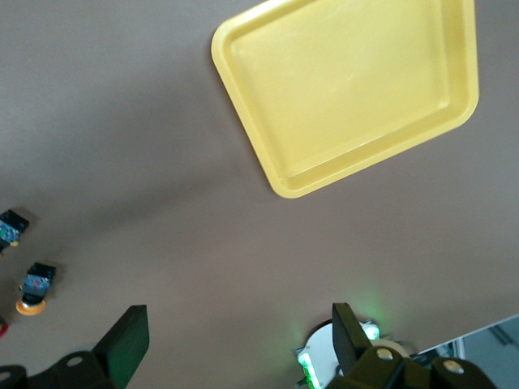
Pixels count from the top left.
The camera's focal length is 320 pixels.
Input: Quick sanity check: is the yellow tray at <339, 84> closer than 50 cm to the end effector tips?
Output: yes
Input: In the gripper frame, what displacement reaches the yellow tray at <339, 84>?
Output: 12.5 cm right, 18.5 cm up and 30.6 cm forward
